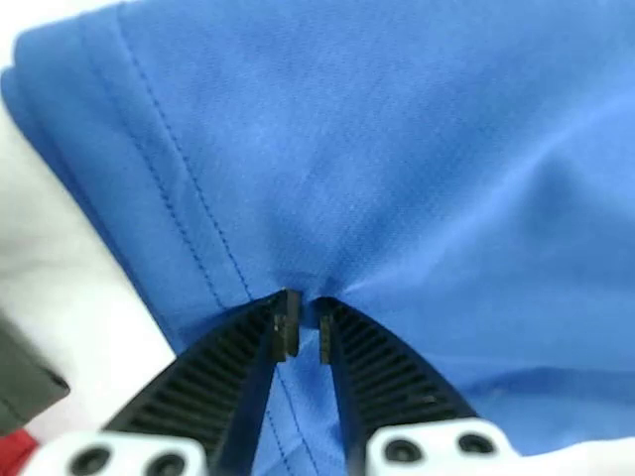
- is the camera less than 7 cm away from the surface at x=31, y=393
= nope
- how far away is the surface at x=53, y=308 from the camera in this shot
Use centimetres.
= 11
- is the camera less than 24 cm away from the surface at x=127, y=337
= yep
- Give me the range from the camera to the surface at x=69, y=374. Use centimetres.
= 12
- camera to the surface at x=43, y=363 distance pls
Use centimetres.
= 12
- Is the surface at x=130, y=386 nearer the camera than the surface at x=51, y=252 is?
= nope
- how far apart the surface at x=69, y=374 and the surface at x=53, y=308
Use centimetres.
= 2
